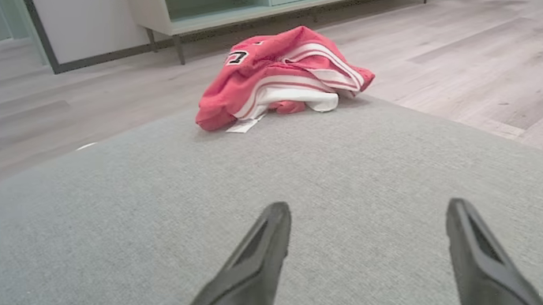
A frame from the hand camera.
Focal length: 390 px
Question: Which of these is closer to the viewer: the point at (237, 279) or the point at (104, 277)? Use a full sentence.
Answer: The point at (237, 279) and the point at (104, 277) differ in depth, and the closer of them is the point at (237, 279).

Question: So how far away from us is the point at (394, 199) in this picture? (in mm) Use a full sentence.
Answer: From the lens, the point at (394, 199) is about 300 mm away.

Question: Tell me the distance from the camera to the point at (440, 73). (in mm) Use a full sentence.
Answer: The scene depth at the point at (440, 73) is 1591 mm.

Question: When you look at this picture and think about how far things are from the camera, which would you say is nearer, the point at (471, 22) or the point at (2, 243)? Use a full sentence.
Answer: Comparing the point at (471, 22) and the point at (2, 243), the smaller distance from the camera belongs to the point at (2, 243).

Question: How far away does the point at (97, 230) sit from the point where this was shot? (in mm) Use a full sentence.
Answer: The distance between the lens and the point at (97, 230) is 352 mm.

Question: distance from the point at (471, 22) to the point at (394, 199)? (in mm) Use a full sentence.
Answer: A string stretched from the point at (471, 22) to the point at (394, 199) would measure 2471 mm.

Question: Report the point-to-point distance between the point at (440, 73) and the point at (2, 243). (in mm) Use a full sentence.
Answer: The segment joining the point at (440, 73) and the point at (2, 243) has a length of 1594 mm.

